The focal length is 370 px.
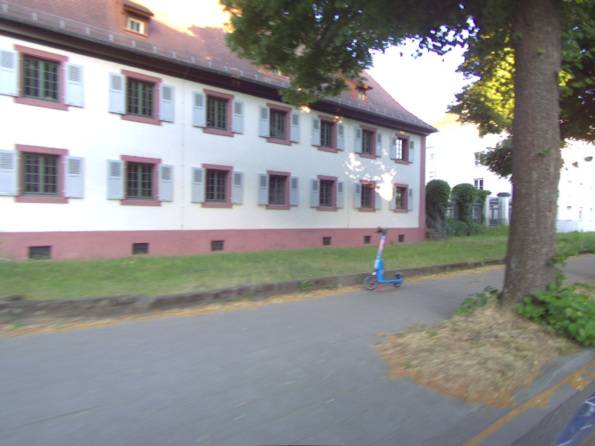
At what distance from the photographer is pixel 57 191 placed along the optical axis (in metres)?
12.3

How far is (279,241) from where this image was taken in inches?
683

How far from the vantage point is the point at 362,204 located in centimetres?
2103

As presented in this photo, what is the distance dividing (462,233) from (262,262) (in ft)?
64.6

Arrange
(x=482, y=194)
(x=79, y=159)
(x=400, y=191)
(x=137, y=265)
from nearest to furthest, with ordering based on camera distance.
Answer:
(x=137, y=265) → (x=79, y=159) → (x=400, y=191) → (x=482, y=194)

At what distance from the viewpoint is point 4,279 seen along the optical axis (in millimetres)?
7362

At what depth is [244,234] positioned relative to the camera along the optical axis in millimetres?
16277

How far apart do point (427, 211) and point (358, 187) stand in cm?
775

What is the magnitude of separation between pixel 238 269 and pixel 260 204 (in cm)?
830

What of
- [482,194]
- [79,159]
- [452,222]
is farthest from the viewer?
[482,194]

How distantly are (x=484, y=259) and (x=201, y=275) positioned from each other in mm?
8322

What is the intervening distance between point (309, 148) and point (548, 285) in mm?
12447

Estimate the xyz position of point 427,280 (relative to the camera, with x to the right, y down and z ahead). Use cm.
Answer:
(300, 126, 850)

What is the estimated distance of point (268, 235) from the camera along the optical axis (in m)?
17.0

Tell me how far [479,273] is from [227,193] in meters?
10.4

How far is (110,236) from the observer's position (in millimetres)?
13130

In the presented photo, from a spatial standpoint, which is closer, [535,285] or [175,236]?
[535,285]

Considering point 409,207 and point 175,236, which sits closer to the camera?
point 175,236

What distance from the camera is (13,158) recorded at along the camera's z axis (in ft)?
37.5

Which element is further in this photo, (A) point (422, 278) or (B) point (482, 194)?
(B) point (482, 194)

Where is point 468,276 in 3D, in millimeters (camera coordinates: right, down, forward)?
(4222, 1267, 9107)

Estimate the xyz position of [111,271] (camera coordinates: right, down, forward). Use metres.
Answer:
(-4.46, 1.11, 8.90)

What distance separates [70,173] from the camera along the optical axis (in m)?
12.4
